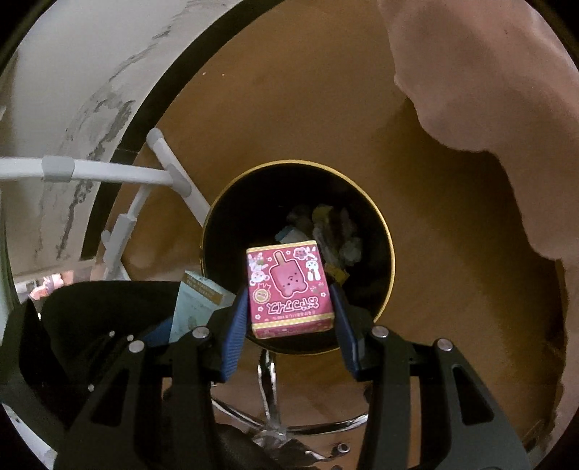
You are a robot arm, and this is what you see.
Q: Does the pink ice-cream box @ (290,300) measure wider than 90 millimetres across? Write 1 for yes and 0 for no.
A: 0
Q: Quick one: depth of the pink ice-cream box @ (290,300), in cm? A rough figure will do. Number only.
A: 11
